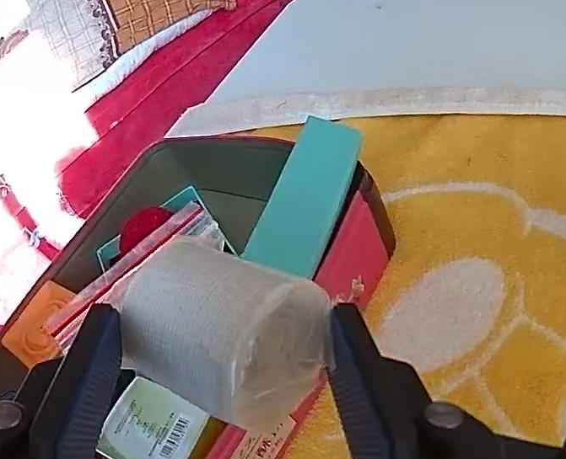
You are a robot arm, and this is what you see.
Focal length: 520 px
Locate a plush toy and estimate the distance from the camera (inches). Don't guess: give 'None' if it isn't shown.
None
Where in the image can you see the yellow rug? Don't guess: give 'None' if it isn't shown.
<557, 338>
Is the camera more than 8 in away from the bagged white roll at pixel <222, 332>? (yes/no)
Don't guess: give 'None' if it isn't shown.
No
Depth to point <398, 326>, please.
10.2 in or so.
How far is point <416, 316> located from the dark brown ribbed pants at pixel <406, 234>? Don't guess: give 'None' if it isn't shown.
None
